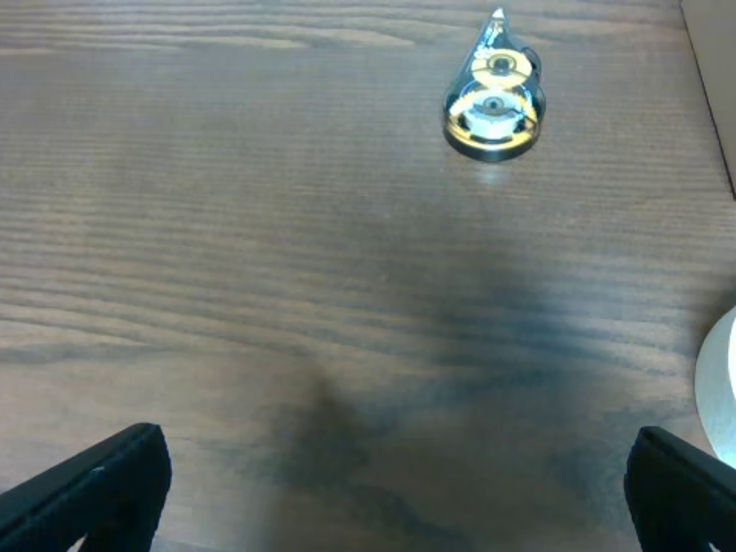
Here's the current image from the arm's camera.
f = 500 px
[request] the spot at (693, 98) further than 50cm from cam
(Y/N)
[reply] N
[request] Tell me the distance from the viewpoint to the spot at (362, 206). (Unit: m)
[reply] It's about 0.223m away.
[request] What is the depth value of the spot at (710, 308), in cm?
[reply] 17.8cm, roughly.
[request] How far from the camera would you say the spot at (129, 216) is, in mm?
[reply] 238mm or so.
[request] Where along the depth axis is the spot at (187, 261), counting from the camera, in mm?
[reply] Somewhere near 221mm.
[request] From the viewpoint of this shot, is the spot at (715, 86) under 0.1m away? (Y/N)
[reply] N
